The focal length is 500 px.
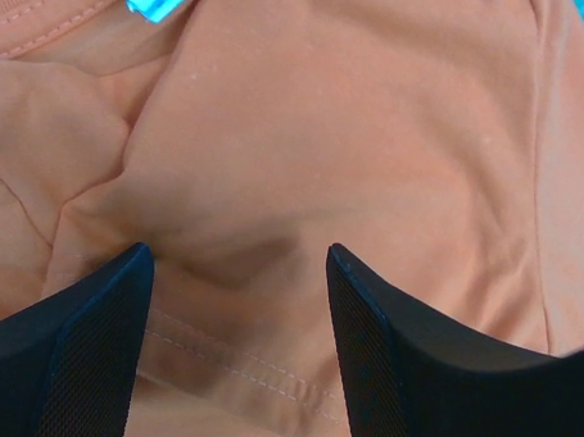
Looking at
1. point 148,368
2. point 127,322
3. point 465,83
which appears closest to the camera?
point 127,322

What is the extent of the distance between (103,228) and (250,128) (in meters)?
0.051

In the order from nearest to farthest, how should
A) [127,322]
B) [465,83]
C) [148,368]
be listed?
1. [127,322]
2. [148,368]
3. [465,83]

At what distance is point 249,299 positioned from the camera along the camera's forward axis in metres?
0.162

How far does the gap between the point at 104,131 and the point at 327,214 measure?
0.073 metres

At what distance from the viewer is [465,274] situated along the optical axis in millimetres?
188

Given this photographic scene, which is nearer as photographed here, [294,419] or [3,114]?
[3,114]

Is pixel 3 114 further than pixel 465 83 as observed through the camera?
No

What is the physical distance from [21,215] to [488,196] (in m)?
0.156

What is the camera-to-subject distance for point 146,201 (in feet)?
0.456

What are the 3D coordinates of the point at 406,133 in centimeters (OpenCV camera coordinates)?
(3.8, -2.8, 17.0)

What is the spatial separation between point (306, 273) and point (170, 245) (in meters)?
0.045

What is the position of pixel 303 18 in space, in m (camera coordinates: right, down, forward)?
(0.003, -0.061, 0.150)

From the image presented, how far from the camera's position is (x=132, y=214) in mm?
139

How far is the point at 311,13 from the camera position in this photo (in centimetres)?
15.1

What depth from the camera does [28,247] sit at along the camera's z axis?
138 millimetres

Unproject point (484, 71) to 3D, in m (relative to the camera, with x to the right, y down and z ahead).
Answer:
(0.066, -0.051, 0.173)

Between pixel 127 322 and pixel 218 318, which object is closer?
pixel 127 322

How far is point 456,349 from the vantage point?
75mm

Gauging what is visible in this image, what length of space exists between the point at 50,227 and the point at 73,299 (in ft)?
0.151

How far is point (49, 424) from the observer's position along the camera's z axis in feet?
0.251

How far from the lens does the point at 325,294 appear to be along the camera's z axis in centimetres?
17.0

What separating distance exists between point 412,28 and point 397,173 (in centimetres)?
4.7
